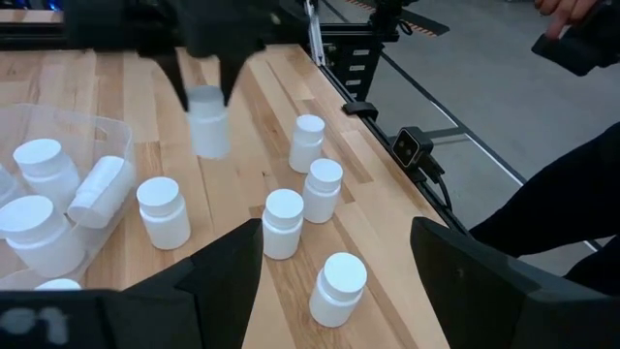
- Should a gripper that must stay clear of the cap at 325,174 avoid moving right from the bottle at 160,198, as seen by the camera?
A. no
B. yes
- B
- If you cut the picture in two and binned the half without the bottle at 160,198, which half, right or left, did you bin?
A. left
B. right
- B
